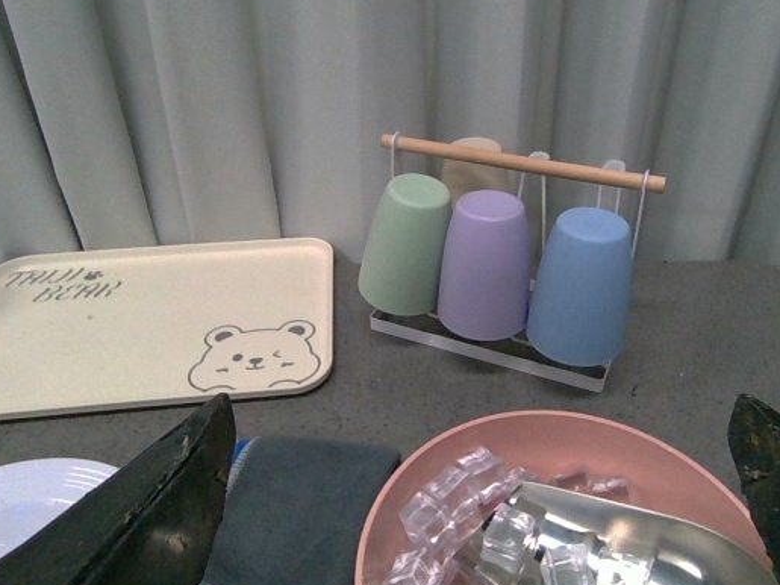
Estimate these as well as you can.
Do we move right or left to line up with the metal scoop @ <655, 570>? right
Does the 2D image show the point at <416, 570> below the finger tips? yes
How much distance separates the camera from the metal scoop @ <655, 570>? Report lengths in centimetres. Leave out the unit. 28.6
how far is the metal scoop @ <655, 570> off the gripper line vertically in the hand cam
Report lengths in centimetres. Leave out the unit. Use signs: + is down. +19.6
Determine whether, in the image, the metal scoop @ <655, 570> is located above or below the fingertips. below
